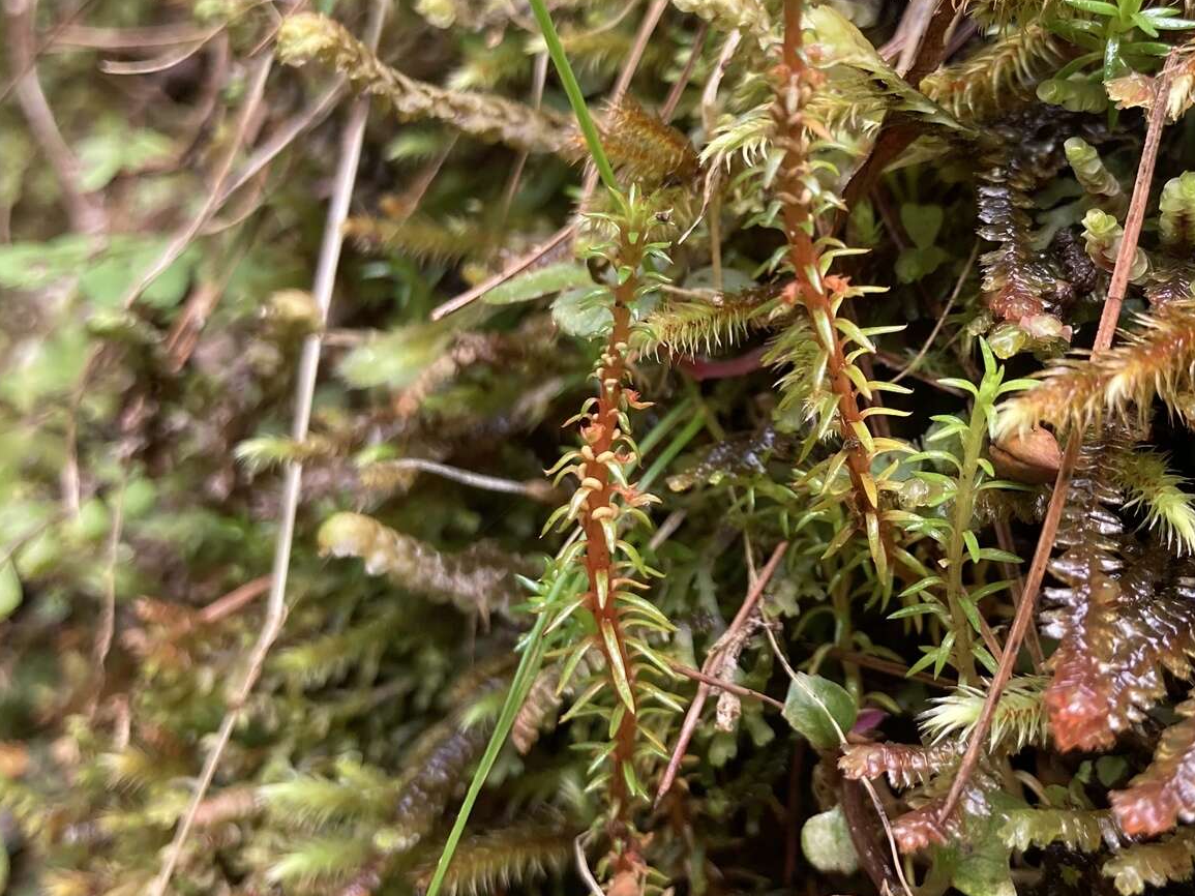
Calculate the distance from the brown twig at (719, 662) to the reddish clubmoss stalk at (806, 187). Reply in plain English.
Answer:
That's roughly 3.1 centimeters.
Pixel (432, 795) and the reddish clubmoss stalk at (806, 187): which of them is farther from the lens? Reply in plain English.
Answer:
Pixel (432, 795) is further away.
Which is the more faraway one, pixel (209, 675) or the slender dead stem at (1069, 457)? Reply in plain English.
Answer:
Probably pixel (209, 675).
